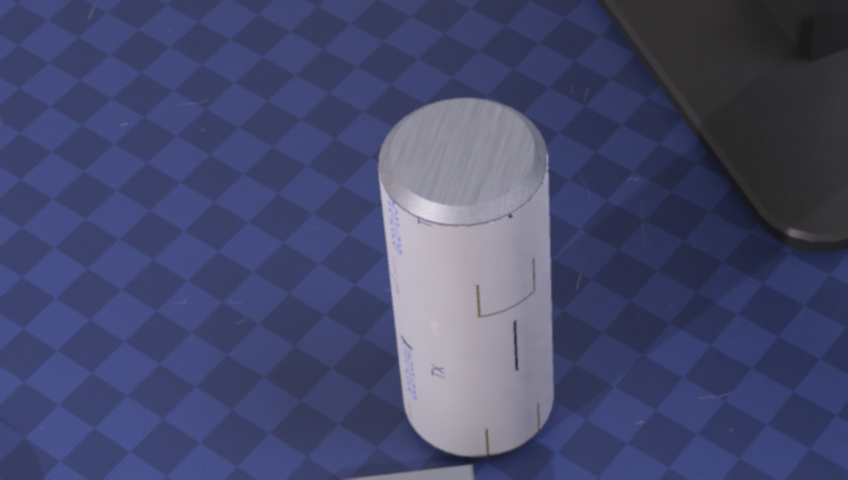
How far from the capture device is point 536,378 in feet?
2.587

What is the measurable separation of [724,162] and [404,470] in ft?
0.584

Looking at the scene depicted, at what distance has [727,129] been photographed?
891 mm

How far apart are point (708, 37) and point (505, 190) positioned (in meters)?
0.236

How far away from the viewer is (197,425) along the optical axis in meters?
0.828

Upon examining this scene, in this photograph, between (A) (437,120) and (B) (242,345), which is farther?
(B) (242,345)

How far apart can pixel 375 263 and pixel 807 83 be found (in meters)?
0.184

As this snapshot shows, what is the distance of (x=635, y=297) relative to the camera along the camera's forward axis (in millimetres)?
854

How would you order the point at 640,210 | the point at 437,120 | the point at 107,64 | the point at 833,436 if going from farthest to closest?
the point at 107,64 > the point at 640,210 > the point at 833,436 > the point at 437,120

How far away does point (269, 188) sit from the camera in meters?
0.898

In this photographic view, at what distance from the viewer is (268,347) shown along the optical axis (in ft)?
2.785

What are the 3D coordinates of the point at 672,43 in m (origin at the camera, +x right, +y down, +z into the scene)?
(0.098, -0.078, 0.921)

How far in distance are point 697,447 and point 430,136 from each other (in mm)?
162

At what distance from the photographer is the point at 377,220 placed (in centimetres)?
88.5

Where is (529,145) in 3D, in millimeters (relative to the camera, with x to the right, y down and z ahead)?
(33, -29, 725)

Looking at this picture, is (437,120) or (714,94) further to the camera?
(714,94)

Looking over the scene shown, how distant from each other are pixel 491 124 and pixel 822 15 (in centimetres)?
21.4

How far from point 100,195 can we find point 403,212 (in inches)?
8.58

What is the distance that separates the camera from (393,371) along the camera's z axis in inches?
33.02

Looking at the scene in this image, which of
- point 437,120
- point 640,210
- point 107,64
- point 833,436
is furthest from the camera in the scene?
point 107,64

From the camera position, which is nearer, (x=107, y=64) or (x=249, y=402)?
(x=249, y=402)

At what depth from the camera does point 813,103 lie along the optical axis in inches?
35.30

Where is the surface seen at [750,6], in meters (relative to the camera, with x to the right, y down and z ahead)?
(0.131, -0.094, 0.932)
